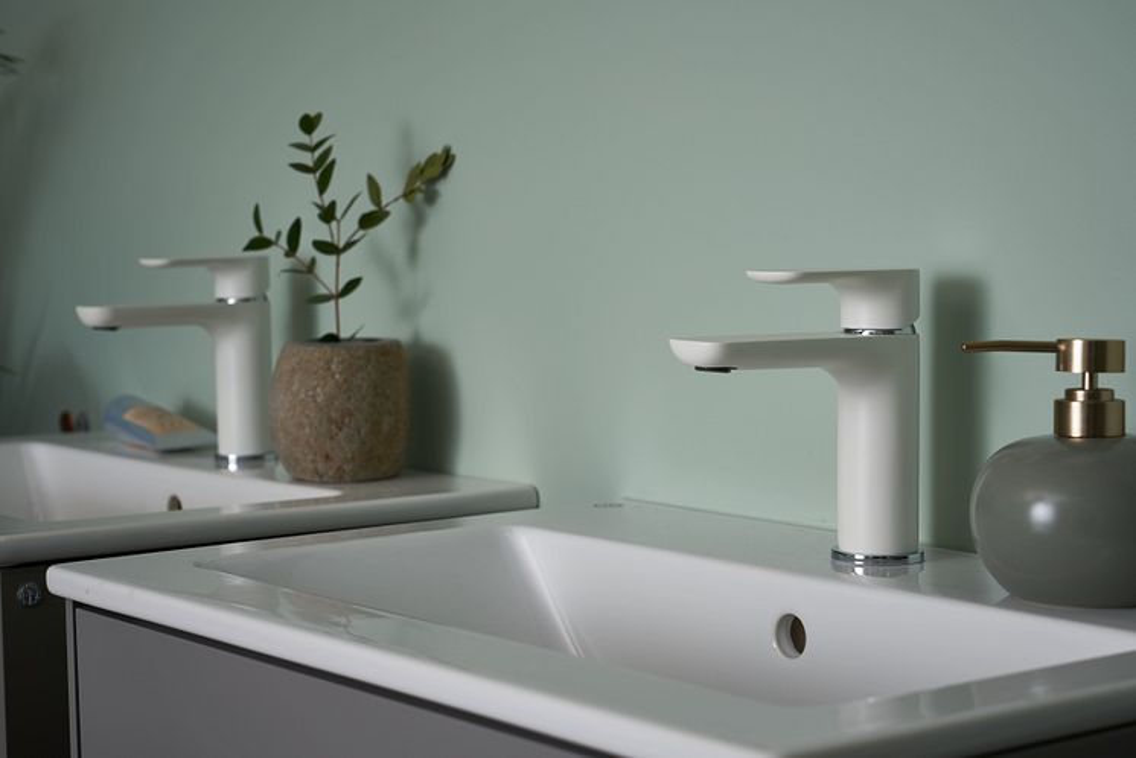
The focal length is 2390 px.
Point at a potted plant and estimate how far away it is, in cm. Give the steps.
Location: (338, 366)
Opposite edges: (320, 113), (338, 481)
Size in pixels = √((338 - 320)² + (481 - 113)²) = 368 px
Real size ≈ 26.4 cm
Distance = focal length · real size / size in pixels = 2390 · 26.4 / 368 = 171.5 cm
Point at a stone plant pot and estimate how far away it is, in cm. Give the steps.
Location: (340, 410)
Opposite edges: (326, 481), (354, 340)
Size in pixels = √((354 - 326)² + (481 - 340)²) = 144 px
Real size ≈ 10.3 cm
Distance = focal length · real size / size in pixels = 2390 · 10.3 / 144 = 171.0 cm
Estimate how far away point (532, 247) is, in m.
1.672
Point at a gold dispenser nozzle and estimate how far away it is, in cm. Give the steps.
Location: (1077, 399)
Opposite edges: (963, 343), (1123, 419)
Size in pixels = √((1123 - 963)² + (419 - 343)²) = 177 px
Real size ≈ 9.2 cm
Distance = focal length · real size / size in pixels = 2390 · 9.2 / 177 = 124.2 cm
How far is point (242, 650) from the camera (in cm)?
125.4
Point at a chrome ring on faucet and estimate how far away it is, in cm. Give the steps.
Location: (877, 559)
Opposite edges: (833, 557), (922, 560)
Size in pixels = √((922 - 833)² + (560 - 557)²) = 89 px
Real size ≈ 5.0 cm
Distance = focal length · real size / size in pixels = 2390 · 5.0 / 89 = 134.3 cm
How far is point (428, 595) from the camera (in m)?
1.451
